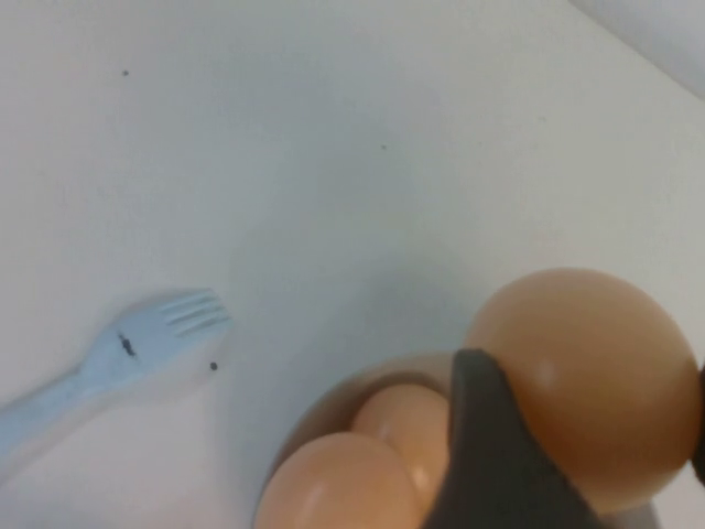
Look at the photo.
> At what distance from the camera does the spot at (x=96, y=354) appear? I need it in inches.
roughly 10.2 inches
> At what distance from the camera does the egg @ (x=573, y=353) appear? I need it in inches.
roughly 4.6 inches
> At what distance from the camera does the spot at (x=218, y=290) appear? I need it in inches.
roughly 10.9 inches
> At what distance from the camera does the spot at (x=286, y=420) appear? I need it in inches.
roughly 9.9 inches
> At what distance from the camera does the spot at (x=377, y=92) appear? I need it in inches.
roughly 13.2 inches
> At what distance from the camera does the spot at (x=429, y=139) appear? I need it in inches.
roughly 12.7 inches
